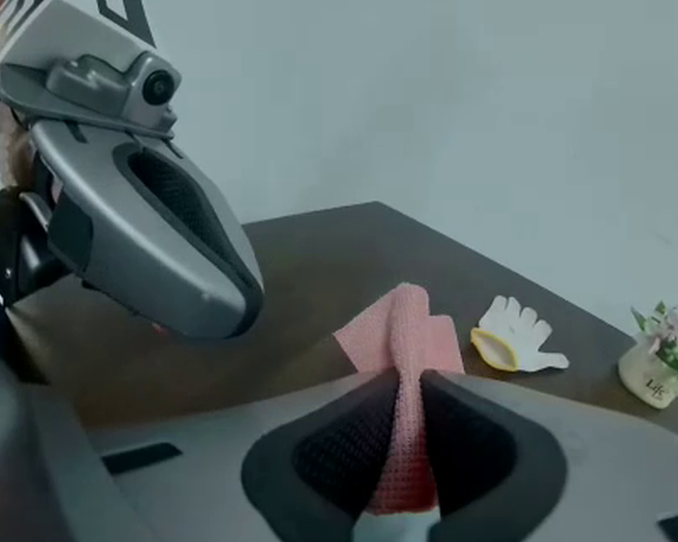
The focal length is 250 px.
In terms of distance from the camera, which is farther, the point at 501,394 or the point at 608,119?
the point at 608,119

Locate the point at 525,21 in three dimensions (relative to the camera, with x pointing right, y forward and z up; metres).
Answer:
(0.421, 0.344, 0.626)

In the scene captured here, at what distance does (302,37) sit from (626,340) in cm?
139.9

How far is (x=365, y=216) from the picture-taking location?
0.632 metres

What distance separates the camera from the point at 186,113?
703mm

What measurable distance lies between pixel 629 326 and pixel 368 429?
779 millimetres

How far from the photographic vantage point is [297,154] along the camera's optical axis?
0.897m

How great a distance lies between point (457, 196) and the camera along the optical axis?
61.1 centimetres

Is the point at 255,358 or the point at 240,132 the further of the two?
the point at 240,132

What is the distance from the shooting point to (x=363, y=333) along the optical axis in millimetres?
136

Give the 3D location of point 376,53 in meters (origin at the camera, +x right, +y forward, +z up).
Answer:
(0.082, 0.640, 0.684)

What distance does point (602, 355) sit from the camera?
0.324m

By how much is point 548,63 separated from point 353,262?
2.170 feet

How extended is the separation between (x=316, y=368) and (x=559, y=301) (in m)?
0.587

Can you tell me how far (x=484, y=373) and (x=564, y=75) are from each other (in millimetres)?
678

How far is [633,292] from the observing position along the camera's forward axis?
364 mm

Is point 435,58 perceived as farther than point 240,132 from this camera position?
No

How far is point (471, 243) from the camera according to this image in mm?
623

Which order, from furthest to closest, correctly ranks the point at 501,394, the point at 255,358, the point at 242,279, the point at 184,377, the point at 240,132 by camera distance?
the point at 240,132
the point at 255,358
the point at 184,377
the point at 242,279
the point at 501,394

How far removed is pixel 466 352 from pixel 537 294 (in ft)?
1.109

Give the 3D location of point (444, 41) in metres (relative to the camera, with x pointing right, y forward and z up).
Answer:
(0.253, 0.498, 0.632)

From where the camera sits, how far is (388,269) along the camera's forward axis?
0.451 m

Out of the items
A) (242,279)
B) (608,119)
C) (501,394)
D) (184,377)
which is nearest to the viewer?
(501,394)
